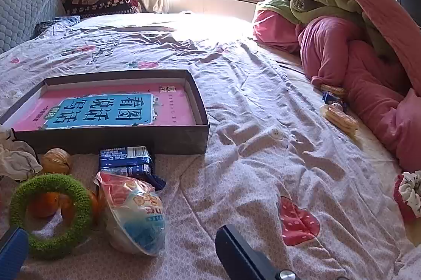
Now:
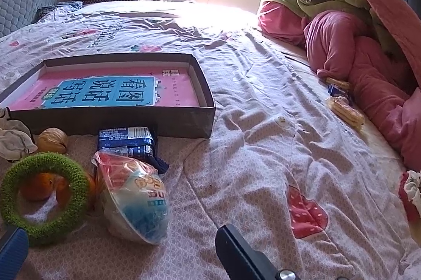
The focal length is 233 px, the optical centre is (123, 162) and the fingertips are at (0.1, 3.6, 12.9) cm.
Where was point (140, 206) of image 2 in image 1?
[139, 221]
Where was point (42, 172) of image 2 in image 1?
[48, 191]
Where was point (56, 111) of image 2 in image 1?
[58, 131]
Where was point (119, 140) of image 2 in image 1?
[119, 159]
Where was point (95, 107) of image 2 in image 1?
[95, 126]
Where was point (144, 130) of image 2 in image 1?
[142, 149]
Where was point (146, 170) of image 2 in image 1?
[144, 188]
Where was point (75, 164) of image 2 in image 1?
[78, 183]
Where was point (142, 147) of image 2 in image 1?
[140, 166]
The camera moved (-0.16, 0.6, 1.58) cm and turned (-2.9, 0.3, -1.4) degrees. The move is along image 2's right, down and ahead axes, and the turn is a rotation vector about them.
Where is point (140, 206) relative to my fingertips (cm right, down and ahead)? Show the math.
Match in image 1: (139, 221)
Lens distortion: small
With the camera's turn undone = (139, 221) rotated by (2.9, -0.3, 1.4) degrees = (136, 209)
Disparity in x = 136 - 140 = -4 px, too small to triangulate
Depth ~ 14.9 cm
Right of the camera = (x - centre x) * depth / focal length = (140 - 123) * 14.9 / 233 = 1.1 cm
Down from the camera = (y - centre y) * depth / focal length = (206 - 162) * 14.9 / 233 = 2.8 cm
Offset = (right, down, depth) - fingertips = (1.1, 2.8, 14.9) - (0.1, 3.6, 12.9) = (1.0, -0.8, 2.0) cm
Between the fingers? no
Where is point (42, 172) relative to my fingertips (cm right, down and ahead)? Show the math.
Match in image 1: (48, 191)
Lens distortion: small
With the camera's turn undone = (48, 191) rotated by (2.9, -0.3, 1.4) degrees = (46, 177)
Disparity in y = 177 - 172 = 5 px, too small to triangulate
Depth ~ 18.7 cm
Right of the camera ~ -6.8 cm
Down from the camera ~ 0.8 cm
Offset = (right, down, depth) - fingertips = (-6.8, 0.8, 18.7) - (0.1, 3.6, 12.9) = (-6.9, -2.8, 5.8) cm
Between the fingers? no
